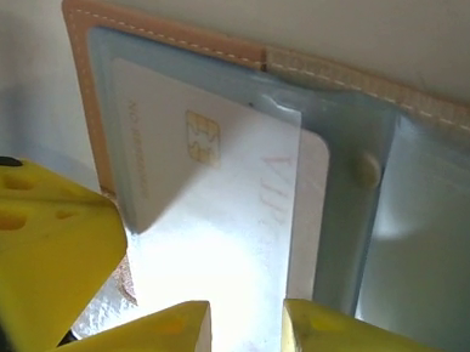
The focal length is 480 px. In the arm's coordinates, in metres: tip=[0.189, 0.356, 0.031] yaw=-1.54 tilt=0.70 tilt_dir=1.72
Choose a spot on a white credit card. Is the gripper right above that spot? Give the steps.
White credit card: pixel (231, 188)
Spot straight below the gripper: (276, 295)
Offset right in the picture ≈ -0.011 m
Offset up in the picture ≈ 0.022 m
Picture right, in the arm's axes = (cos(yaw), sin(yaw)) = (cos(-1.54), sin(-1.54)) = (0.031, -1.000)
Picture up, in the arm's axes = (-sin(yaw), cos(yaw)) = (1.000, 0.031)
Move = offset right × picture right + offset up × picture up = -0.011 × (0.031, -1.000) + 0.022 × (1.000, 0.031) = (0.022, 0.012) m
Target = tip + move = (0.189, 0.356) + (0.022, 0.012) = (0.211, 0.368) m
Distance to move = √(0.022² + 0.012²) = 0.025 m
Lined up (within 0.02 m)? 0.025 ≥ 0.02, so no
